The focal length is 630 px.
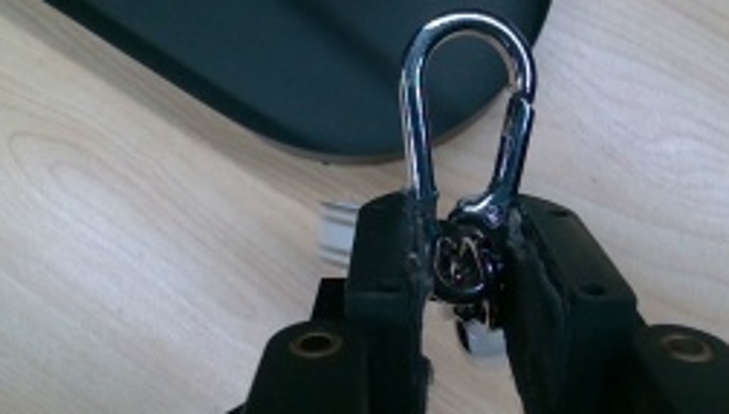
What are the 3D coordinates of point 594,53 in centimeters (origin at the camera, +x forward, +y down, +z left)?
(25.5, -6.3, -9.5)

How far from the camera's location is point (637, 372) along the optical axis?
0.226 ft

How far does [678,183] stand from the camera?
0.248 m

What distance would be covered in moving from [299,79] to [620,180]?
0.138 m

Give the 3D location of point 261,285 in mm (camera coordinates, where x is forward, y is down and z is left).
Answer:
(259, 32, 41)

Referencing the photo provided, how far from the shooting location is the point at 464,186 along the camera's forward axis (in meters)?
0.255

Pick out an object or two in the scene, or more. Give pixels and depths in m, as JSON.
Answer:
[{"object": "small silver carabiner clip", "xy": [464, 125], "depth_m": 0.248}]

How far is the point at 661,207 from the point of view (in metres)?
0.248

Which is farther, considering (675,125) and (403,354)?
(675,125)

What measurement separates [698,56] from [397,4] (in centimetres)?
12.6

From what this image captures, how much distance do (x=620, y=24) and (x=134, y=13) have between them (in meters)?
0.201

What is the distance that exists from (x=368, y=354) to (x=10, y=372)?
0.241m

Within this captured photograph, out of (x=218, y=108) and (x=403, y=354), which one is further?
(x=218, y=108)

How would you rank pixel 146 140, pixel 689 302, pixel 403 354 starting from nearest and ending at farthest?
pixel 403 354 < pixel 689 302 < pixel 146 140

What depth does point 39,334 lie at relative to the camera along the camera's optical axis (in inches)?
10.36

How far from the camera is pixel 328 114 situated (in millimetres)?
262

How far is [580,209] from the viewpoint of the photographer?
0.251m

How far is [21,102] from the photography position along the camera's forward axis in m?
0.271
